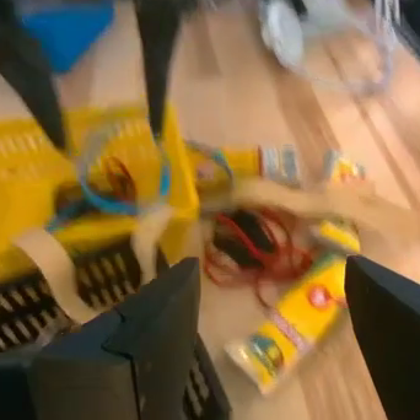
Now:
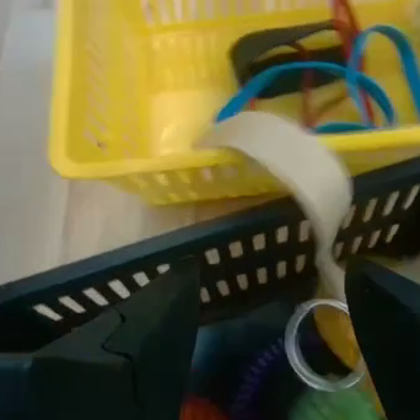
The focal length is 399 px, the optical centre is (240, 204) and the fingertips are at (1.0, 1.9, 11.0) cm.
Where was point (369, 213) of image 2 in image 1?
[98, 275]
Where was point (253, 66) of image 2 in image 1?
[63, 201]
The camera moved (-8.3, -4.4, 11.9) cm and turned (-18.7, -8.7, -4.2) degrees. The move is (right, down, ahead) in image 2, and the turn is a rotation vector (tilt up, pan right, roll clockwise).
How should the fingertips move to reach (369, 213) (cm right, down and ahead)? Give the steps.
Match in image 1: (98, 275)
Lens distortion: small
Without the rotation = (98, 275) rotated by (18.7, 8.7, 4.2) degrees = (164, 135)
Parallax in x = 164 - 369 = -205 px
Pixels from centre = 164 - 240 = -76 px
Depth = (focal length * move right - pixels from centre * move ahead) / parallax = (399 * (-8.3) - (-76) * 11.9) / (-205) = (-3311.7 - (-904.4)) / (-205) = -2407.3 / (-205) = 11.7 cm
Right of the camera = (x - centre x) * depth / focal length = (369 - 240) * 11.7 / 399 = 3.8 cm
Down from the camera = (y - centre y) * depth / focal length = (213 - 204) * 11.7 / 399 = 0.3 cm
Offset = (right, down, depth) - fingertips = (3.8, 0.3, 11.7) - (1.0, 1.9, 11.0) = (2.8, -1.6, 0.7) cm
Between the fingers? maybe
